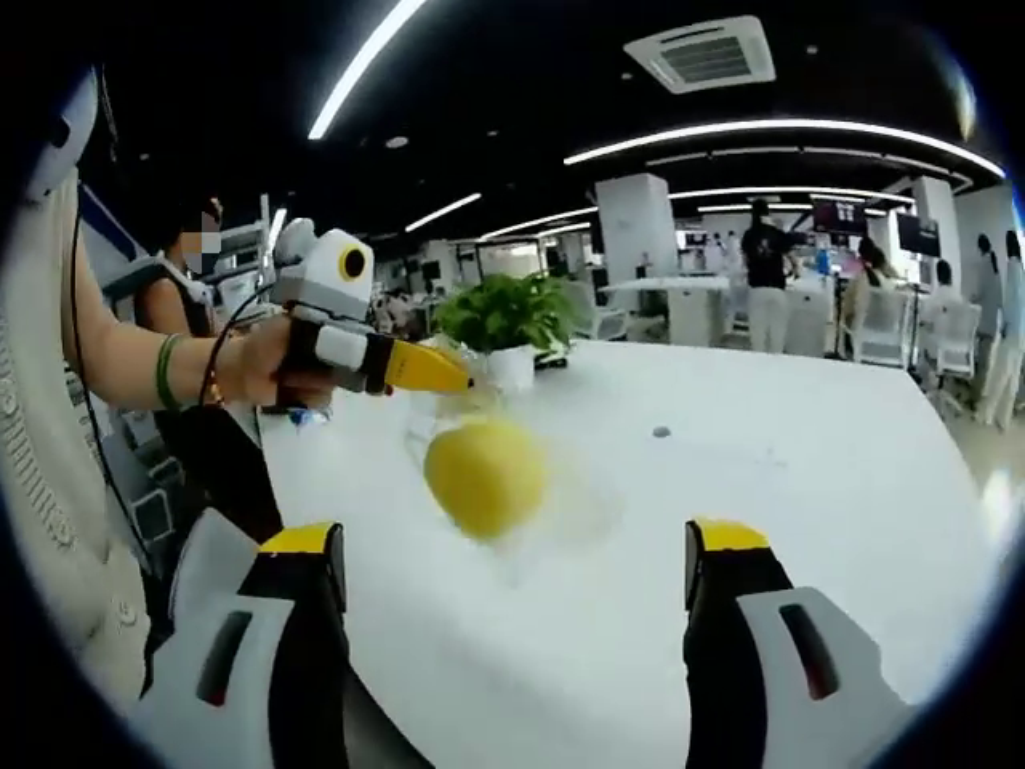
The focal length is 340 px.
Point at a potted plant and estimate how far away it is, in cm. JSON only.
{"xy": [510, 319], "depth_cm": 82.2}
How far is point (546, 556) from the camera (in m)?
0.366
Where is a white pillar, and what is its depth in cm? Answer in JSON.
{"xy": [635, 209], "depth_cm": 490.9}
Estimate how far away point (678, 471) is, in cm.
46.5
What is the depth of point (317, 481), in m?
0.604
